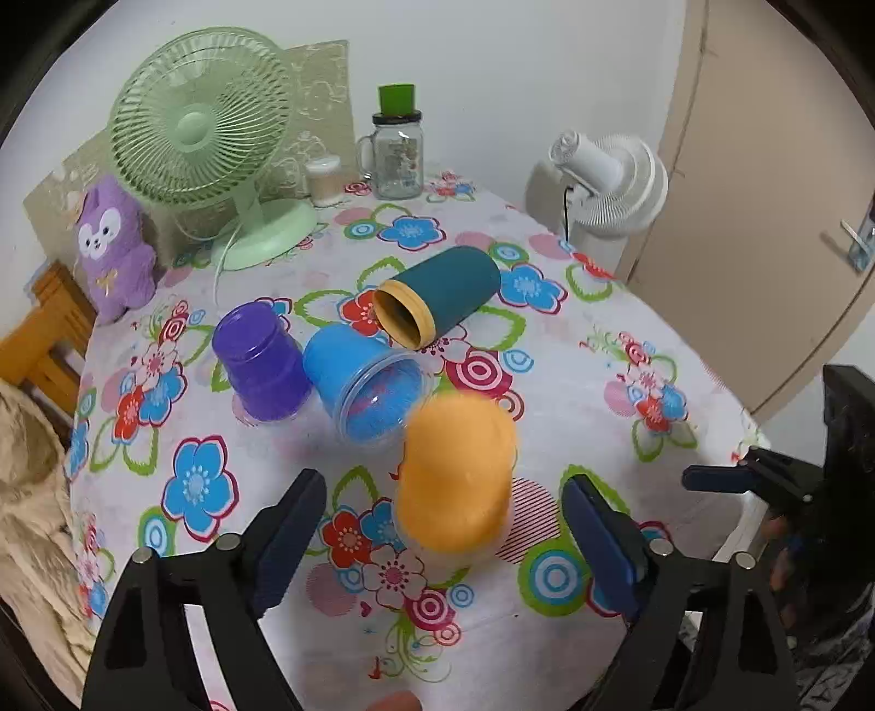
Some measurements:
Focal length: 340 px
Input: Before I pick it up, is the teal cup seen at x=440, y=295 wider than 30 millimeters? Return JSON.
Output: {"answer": true}
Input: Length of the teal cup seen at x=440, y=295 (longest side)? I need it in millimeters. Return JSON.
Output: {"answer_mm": 119}
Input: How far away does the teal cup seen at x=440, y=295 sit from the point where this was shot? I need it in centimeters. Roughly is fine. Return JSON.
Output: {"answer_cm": 26}
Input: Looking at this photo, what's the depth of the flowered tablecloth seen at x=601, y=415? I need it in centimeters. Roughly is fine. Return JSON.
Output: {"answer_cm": 26}
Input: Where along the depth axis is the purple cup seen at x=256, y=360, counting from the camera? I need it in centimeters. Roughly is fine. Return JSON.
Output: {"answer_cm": 20}
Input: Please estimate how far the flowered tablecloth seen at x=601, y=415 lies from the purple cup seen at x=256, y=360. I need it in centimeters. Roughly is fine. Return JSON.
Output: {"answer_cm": 27}
